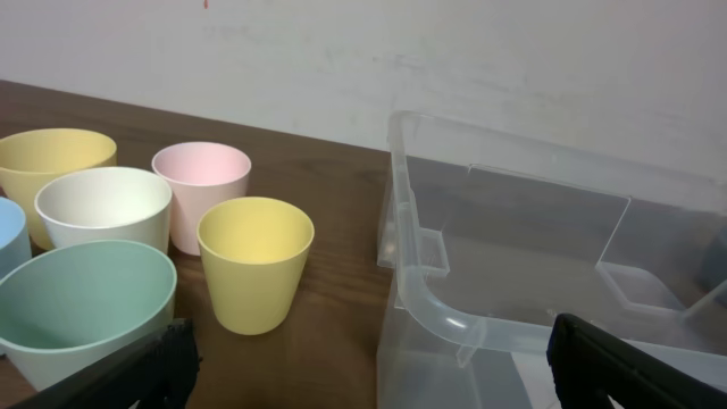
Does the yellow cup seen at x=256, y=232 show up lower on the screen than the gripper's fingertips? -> no
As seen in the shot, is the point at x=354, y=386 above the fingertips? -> no
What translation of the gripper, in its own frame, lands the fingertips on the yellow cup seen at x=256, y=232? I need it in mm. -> left by 87 millimetres, then down by 76 millimetres, then forward by 182 millimetres
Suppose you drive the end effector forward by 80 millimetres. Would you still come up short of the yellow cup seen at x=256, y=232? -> yes
